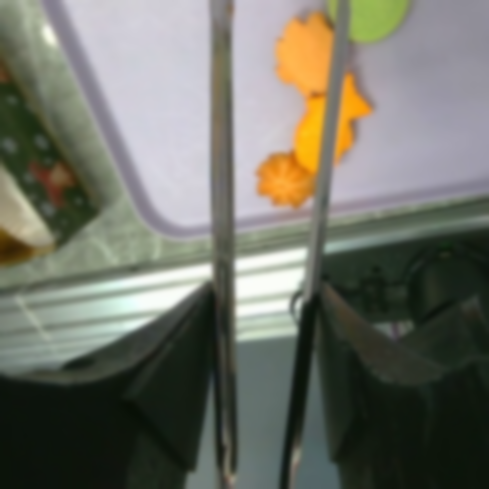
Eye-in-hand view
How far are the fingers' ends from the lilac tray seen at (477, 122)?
around 190 millimetres
